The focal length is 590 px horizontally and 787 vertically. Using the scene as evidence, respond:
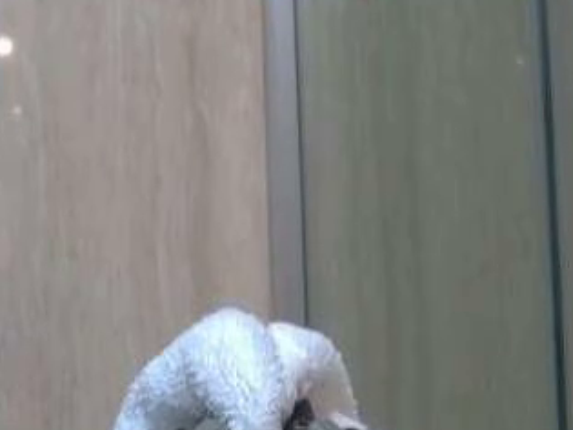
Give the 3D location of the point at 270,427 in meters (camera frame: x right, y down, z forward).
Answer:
(-0.005, 0.046, 0.171)

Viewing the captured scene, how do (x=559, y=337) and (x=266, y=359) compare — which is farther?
(x=559, y=337)

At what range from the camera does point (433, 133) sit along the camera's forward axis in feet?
1.615

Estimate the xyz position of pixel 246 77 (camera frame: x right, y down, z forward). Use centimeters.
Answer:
(-5.0, -12.5, 71.9)

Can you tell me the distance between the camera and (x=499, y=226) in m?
0.424

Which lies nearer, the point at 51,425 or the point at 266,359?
the point at 266,359

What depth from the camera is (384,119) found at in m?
0.556

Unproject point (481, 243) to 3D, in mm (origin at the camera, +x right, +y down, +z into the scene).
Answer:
(139, 15, 441)

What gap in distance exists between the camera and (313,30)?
0.683 m

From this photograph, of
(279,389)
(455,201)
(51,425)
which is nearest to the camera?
(279,389)

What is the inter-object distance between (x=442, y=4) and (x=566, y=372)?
0.744 ft

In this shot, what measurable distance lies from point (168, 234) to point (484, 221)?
36.6 centimetres

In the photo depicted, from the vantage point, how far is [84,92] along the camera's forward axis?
2.120 feet

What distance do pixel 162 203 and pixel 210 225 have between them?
5.9cm

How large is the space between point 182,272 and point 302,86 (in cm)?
21.3

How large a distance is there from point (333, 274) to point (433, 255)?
164 millimetres

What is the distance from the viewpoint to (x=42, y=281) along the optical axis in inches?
24.42

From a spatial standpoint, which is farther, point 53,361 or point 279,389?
point 53,361

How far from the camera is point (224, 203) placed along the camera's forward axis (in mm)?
703

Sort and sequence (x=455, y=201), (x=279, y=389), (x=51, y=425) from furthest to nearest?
(x=51, y=425) → (x=455, y=201) → (x=279, y=389)

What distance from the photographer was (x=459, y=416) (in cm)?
46.1

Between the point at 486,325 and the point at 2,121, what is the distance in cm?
49.9

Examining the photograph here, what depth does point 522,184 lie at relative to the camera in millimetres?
405
